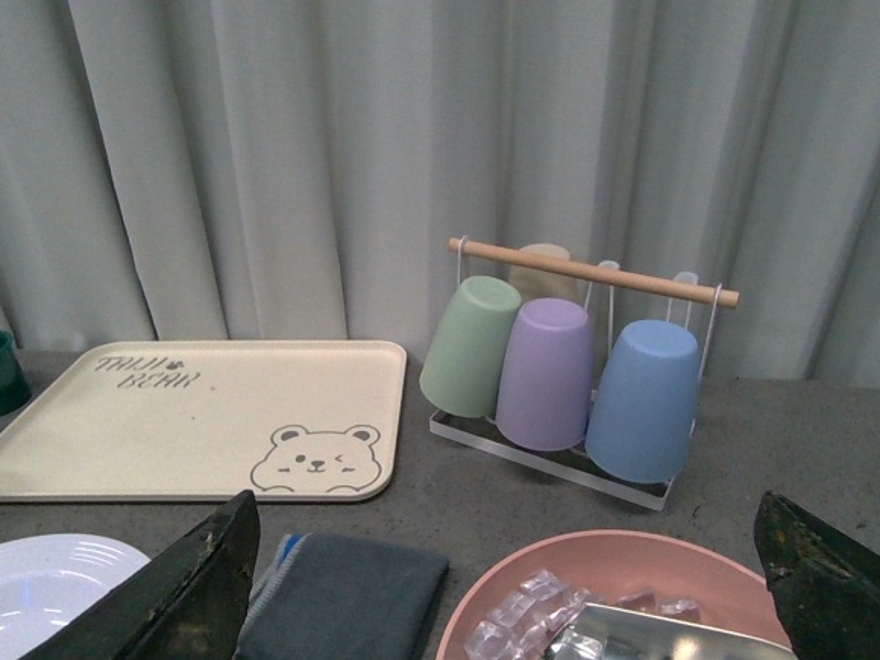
[request] Is the gap between the fingertips and the cup rack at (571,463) smaller than 30 inches?
A. No B. Yes
[reply] B.
